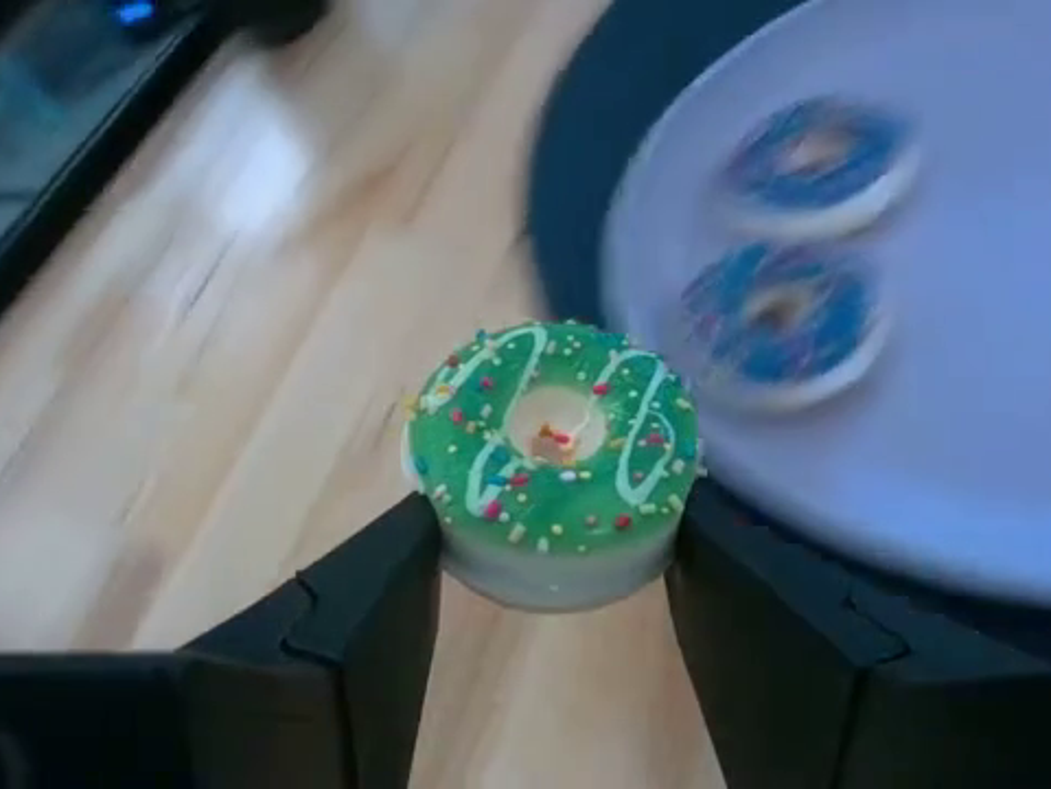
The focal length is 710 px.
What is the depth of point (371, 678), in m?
0.066
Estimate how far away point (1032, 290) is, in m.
0.168
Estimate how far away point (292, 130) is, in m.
0.372
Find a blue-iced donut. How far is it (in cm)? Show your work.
Pixel: (782, 307)
Endpoints: (684, 326), (885, 326)
Size in pixels = 885 − 684 = 201 px
Real size ≈ 4.6 cm
Distance = focal length × real size ÷ size in pixels = 710 × 4.6 ÷ 201 = 16.2 cm
